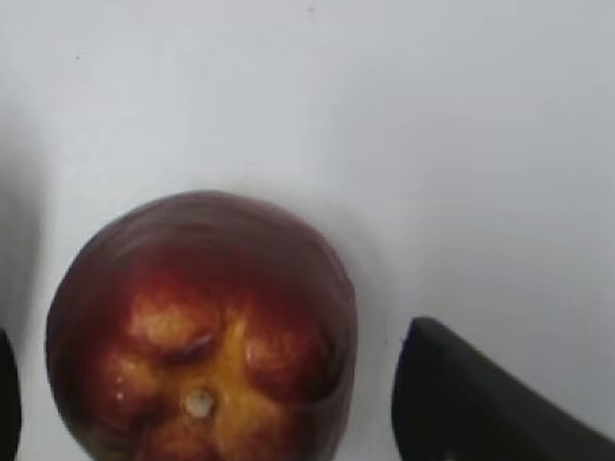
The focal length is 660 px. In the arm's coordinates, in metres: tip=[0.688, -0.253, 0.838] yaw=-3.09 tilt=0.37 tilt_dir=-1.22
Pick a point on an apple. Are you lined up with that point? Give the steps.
Apple: pixel (202, 348)
Where the gripper would land: (208, 379)
Error right in the picture ≈ 0.001 m
Error up in the picture ≈ 0.010 m
Picture right, in the arm's axes = (cos(yaw), sin(yaw)) = (cos(-3.09), sin(-3.09)) = (-0.999, -0.052)
Picture up, in the arm's axes = (-sin(yaw), cos(yaw)) = (0.052, -0.999)
Move = error right × picture right + error up × picture up = 0.001 × (-0.999, -0.052) + 0.010 × (0.052, -0.999) = (0.000, -0.010) m
Goal = tip + move = (0.688, -0.253) + (0.000, -0.010) = (0.688, -0.263) m
Distance to move = √(0.000² + (-0.010)²) = 0.010 m
Lined up (within 0.02 m)? 0.010 < 0.02, so yes
